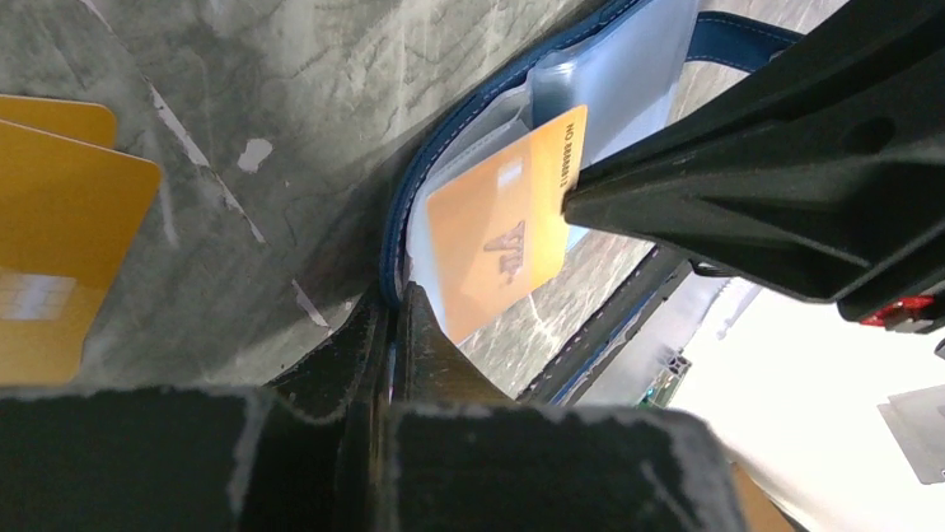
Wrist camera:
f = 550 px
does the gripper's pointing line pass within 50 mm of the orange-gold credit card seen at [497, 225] yep
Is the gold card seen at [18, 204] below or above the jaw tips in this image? In the image, the gold card seen at [18, 204] is above the jaw tips.
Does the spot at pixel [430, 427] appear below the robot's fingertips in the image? Yep.
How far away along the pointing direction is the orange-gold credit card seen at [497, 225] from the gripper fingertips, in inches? 0.9 in from the fingertips.
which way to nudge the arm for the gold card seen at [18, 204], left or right For the gold card seen at [18, 204], it's left.
